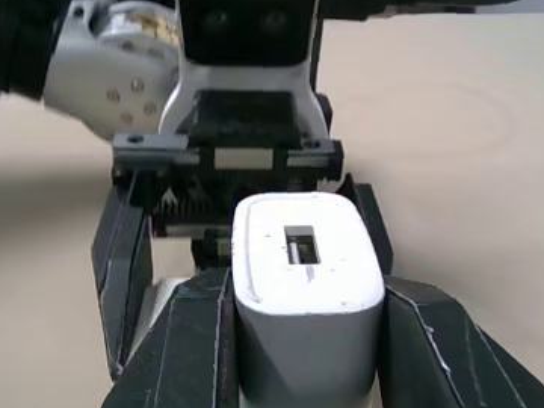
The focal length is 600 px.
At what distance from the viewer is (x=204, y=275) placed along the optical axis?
9.2 centimetres

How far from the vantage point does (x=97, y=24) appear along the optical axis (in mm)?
264

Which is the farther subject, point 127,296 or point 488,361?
point 127,296

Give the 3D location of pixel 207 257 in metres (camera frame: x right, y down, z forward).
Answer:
(-0.022, 0.019, 0.205)

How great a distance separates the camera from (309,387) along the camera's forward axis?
89 millimetres

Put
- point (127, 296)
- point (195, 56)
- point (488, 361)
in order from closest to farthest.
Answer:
1. point (488, 361)
2. point (127, 296)
3. point (195, 56)

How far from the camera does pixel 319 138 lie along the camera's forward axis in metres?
0.193

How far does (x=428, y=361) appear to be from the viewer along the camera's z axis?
0.071 m

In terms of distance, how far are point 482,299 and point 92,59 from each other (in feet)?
0.615

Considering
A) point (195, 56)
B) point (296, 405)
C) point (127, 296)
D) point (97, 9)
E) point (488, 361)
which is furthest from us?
point (97, 9)

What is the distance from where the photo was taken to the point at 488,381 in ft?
0.219

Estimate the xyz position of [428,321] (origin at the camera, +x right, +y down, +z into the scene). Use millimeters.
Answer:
(20, 15, 76)

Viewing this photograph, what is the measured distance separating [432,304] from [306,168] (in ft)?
0.349

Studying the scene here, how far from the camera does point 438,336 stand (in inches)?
2.88

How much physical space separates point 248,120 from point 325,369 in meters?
0.114

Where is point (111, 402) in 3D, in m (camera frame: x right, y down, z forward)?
(-0.017, 0.021, 0.063)

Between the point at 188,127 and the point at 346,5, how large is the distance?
0.204 feet

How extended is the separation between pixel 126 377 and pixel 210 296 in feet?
0.067

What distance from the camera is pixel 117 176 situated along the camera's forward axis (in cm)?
18.3

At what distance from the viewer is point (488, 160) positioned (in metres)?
0.336

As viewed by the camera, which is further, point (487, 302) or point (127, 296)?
point (487, 302)

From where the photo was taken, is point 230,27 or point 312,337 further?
point 230,27
